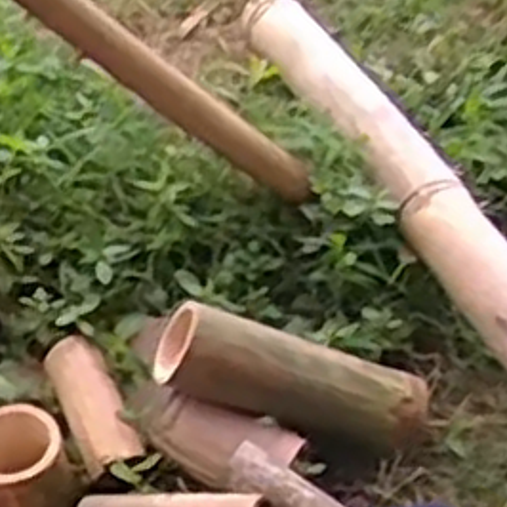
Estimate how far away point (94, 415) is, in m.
1.080
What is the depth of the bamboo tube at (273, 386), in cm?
107.7
